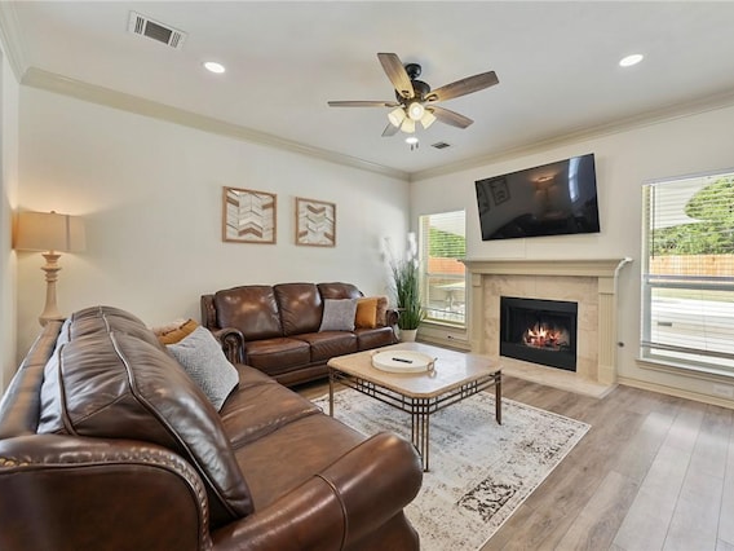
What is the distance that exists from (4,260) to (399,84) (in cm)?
285

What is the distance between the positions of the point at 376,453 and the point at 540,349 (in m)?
3.67

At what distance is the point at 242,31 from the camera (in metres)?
2.28

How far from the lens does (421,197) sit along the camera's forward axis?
5503 millimetres

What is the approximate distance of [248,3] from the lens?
2042 mm

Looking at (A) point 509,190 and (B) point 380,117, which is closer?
(B) point 380,117

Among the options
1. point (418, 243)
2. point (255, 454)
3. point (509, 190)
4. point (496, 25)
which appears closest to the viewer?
point (255, 454)

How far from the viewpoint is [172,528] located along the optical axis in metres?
0.71

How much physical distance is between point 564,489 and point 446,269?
365 centimetres

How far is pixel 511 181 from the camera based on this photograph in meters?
4.21

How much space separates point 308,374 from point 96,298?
1.96 m

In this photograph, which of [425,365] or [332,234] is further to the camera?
[332,234]

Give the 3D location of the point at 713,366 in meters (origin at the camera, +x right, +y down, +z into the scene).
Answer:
(3.01, 0.79, 2.94)

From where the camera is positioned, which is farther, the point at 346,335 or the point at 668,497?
the point at 346,335

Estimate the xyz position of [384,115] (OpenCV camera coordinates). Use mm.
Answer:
(180, -1568, 3474)

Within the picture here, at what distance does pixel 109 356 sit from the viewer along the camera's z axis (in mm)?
929

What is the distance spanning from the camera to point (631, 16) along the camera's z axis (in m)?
2.01

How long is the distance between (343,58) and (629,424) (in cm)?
339

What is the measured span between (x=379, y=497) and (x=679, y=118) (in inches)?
158

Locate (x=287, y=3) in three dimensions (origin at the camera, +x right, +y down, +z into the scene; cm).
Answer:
(-44, -154, 203)

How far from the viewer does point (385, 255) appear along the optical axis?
210 inches

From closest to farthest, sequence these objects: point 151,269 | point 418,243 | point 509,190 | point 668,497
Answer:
point 668,497, point 151,269, point 509,190, point 418,243

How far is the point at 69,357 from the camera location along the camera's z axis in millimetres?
935
